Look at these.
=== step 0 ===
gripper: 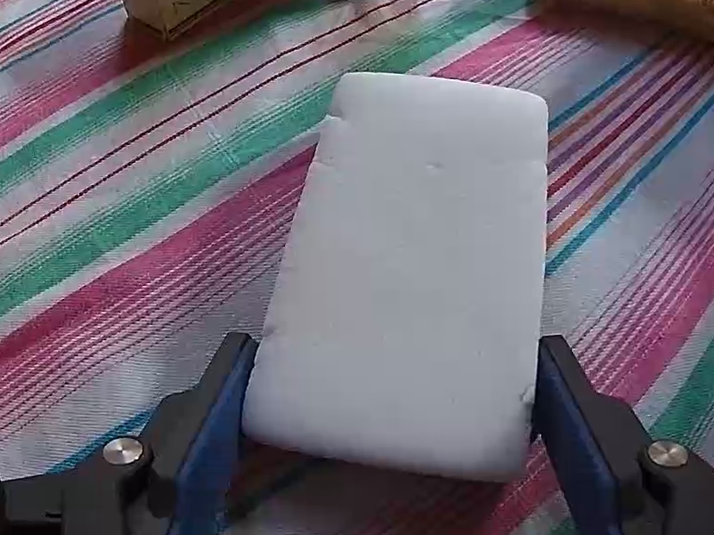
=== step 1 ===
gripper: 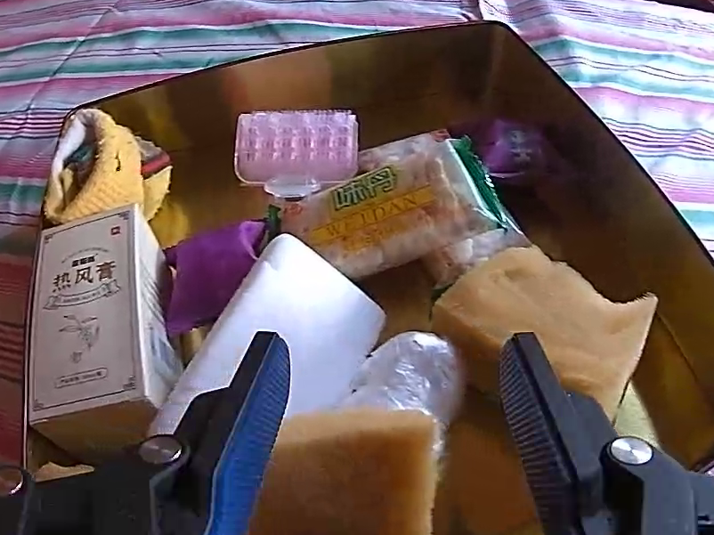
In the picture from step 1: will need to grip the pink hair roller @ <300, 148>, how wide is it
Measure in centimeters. roughly 6.5 cm
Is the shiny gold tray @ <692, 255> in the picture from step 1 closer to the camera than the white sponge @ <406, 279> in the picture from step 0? no
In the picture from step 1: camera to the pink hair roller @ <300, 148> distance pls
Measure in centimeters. roughly 28.3 cm
